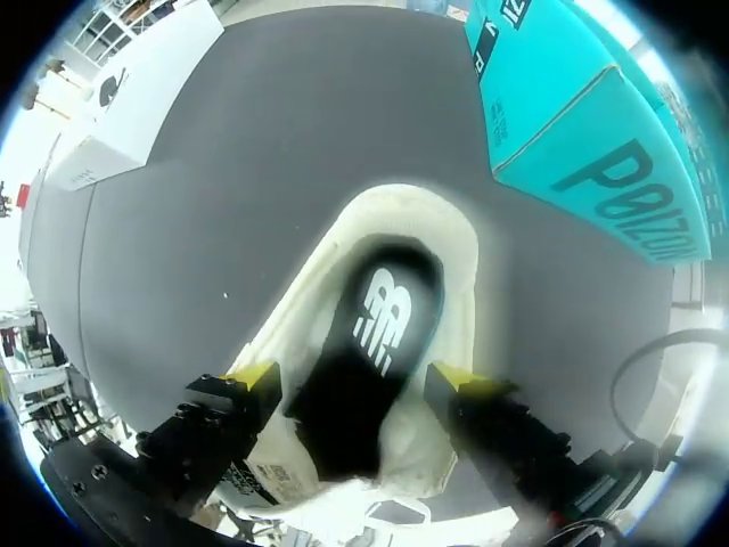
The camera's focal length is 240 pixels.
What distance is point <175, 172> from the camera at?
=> 0.189 meters
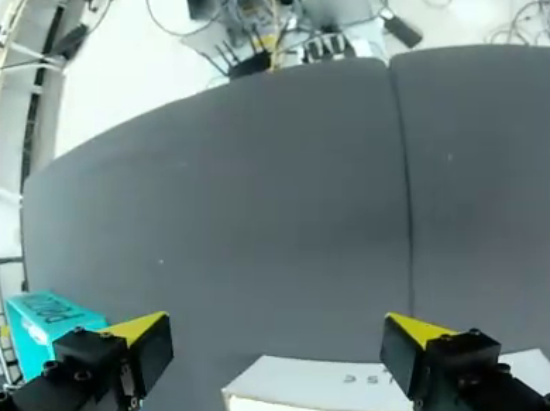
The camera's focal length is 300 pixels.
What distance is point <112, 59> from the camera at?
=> 1.826 meters
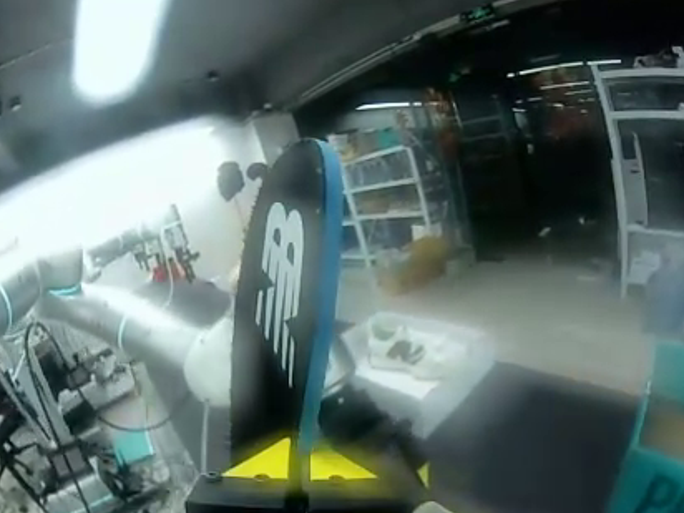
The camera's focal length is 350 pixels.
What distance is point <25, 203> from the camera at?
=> 2.921 meters
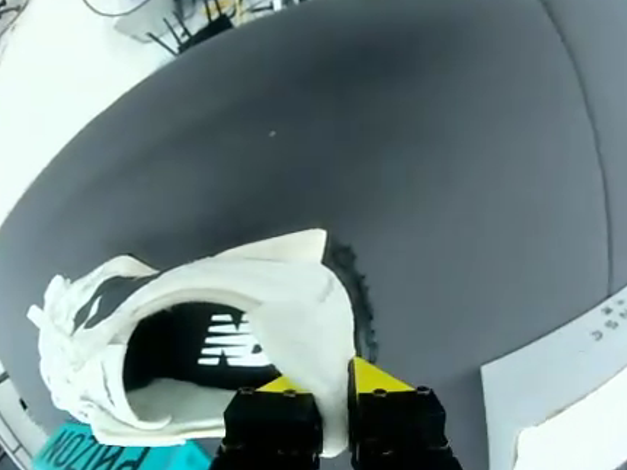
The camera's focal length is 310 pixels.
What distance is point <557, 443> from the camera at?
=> 0.175 meters
